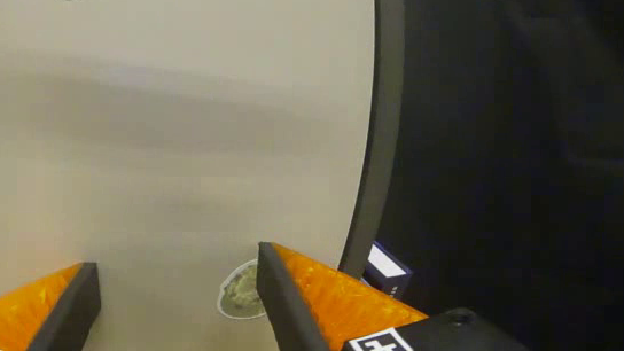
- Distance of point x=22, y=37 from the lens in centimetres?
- Approx. 9.2 cm.
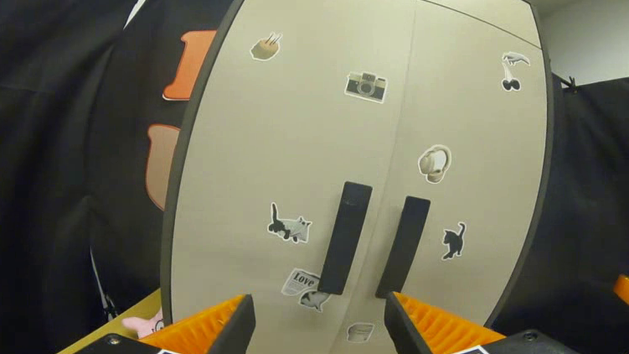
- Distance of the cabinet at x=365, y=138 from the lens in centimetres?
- Approx. 34.4 cm.
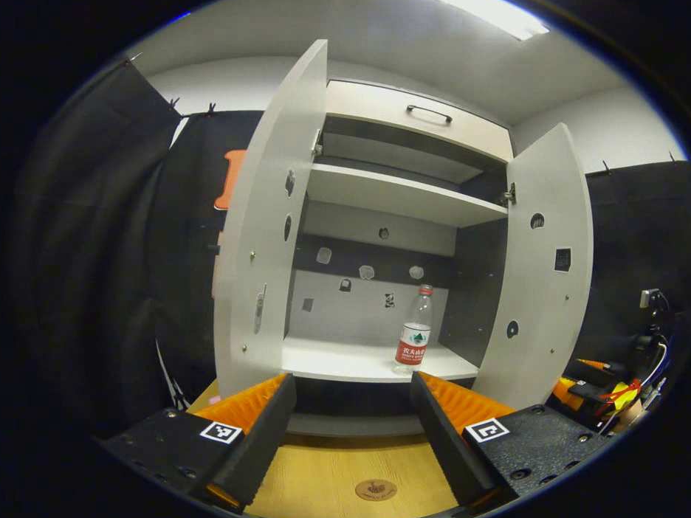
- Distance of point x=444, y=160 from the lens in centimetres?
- Approx. 57.8 cm.
